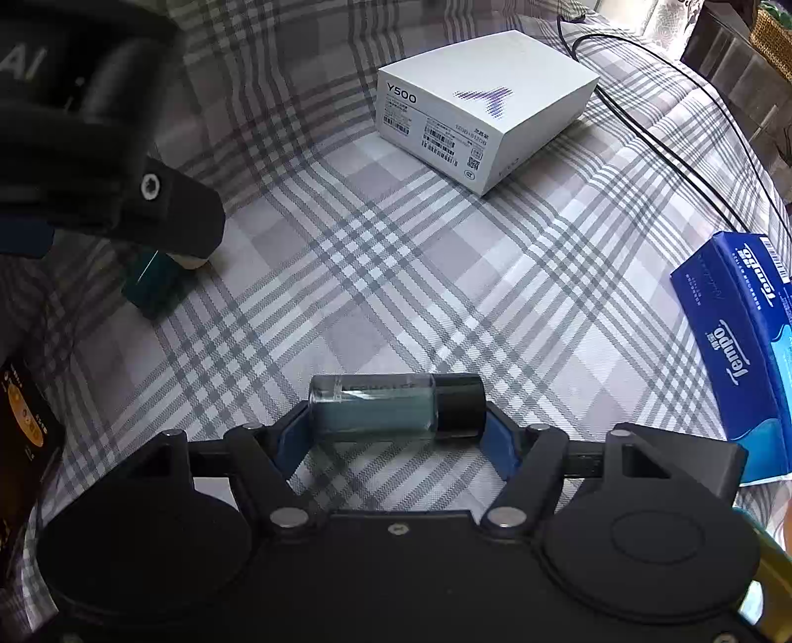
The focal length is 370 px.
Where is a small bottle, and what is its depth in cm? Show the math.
Pixel: (414, 405)
Opposite edges: (309, 408), (485, 406)
Span in pixels = √((485 − 309)² + (408 − 406)²) = 176 px
True span ≈ 6.0 cm
Depth = focal length × true span / span in pixels = 370 × 6.0 / 176 = 12.6 cm
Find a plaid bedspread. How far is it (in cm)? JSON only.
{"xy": [353, 259], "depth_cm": 18.9}
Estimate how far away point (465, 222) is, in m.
0.206
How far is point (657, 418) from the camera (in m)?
0.164
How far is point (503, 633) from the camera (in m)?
0.033
